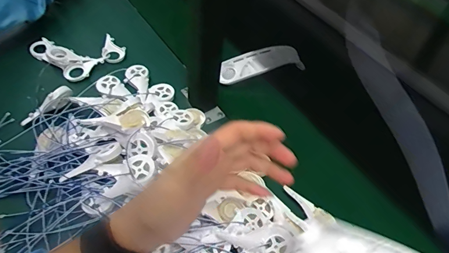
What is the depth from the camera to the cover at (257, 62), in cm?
72.6
